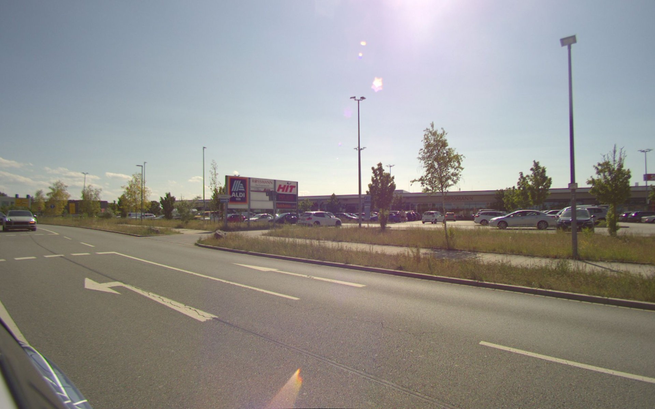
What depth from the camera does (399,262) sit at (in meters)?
11.2

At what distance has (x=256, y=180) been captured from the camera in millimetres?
31259

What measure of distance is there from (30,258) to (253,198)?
2032 cm

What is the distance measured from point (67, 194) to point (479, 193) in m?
86.4

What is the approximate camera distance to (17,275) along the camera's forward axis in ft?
26.4

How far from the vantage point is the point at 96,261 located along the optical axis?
405 inches

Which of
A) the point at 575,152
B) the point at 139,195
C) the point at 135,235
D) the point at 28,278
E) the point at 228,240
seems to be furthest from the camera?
the point at 139,195

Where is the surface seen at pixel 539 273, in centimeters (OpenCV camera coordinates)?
(536, 169, 839)

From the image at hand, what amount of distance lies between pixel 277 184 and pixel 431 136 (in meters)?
19.4

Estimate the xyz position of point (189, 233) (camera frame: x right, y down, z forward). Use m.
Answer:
(-10.83, 2.36, 27.70)

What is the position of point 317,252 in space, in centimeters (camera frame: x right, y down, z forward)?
(-18, 166, 1187)

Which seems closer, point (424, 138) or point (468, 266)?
point (468, 266)

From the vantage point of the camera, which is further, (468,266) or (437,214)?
(437,214)

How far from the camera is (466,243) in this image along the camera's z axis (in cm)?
1411

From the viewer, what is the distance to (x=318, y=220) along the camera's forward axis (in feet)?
96.3

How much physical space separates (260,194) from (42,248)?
1816cm

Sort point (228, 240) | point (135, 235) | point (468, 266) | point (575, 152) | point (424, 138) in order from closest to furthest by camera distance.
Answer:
point (468, 266) → point (575, 152) → point (424, 138) → point (228, 240) → point (135, 235)

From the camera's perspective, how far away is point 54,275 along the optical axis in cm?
802

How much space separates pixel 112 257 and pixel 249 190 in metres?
19.4

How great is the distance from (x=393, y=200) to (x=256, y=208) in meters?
12.9

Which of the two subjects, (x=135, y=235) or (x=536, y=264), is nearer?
(x=536, y=264)

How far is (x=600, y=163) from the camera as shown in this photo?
16.4m

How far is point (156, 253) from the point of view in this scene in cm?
1299
